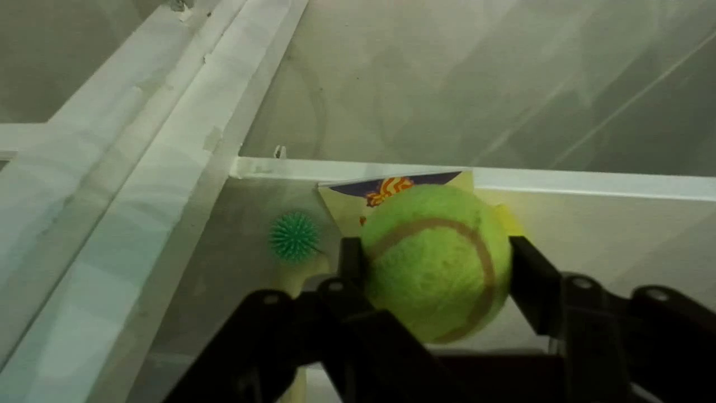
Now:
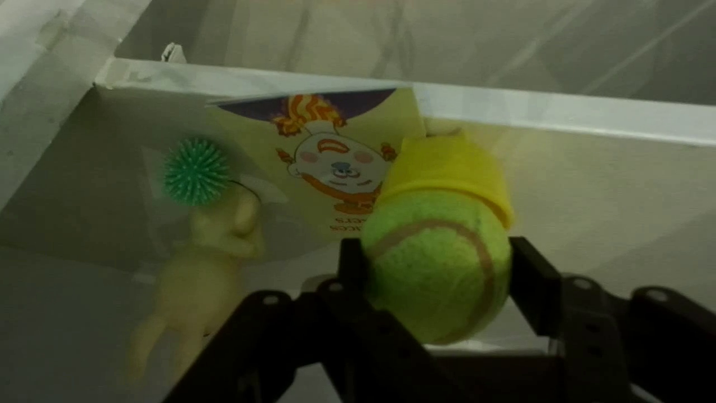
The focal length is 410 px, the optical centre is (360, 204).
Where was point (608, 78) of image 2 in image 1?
[564, 159]
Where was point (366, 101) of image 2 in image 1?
[438, 180]
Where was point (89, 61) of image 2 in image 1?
[227, 160]
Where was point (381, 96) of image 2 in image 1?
[450, 177]
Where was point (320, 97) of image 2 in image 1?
[407, 178]
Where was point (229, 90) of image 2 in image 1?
[335, 177]
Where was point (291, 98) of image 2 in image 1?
[385, 180]
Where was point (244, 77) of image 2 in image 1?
[344, 167]
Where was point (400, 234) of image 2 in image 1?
moved
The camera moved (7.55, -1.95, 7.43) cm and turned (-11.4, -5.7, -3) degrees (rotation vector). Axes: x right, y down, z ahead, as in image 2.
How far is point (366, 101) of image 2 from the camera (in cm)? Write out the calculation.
Same point in image 1: (438, 180)
Lens distortion: small
With the camera's turn undone = (438, 180) rotated by (11.4, 5.7, 3) degrees = (488, 100)
Parallax in x = 488 − 366 = 122 px
Pixels from centre = 488 − 360 = 128 px
Depth = (focal length × move right − pixels from centre × move ahead) ÷ parallax = (410 × 7.55 − 128 × 7.43) ÷ 122 = (3095.5 − 951.04) ÷ 122 = 2144.46 ÷ 122 = 17.6 cm
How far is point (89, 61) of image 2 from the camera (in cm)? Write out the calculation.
Same point in image 1: (227, 160)
Lens distortion: small
With the camera's turn undone = (227, 160) rotated by (11.4, 5.7, 3) degrees = (271, 71)
Parallax in x = 271 − 89 = 182 px
Pixels from centre = 271 − 360 = -89 px
Depth = (focal length × move right − pixels from centre × move ahead) ÷ parallax = (410 × 7.55 − (-89) × 7.43) ÷ 182 = (3095.5 − (-661.27)) ÷ 182 = 3756.77 ÷ 182 = 20.6 cm
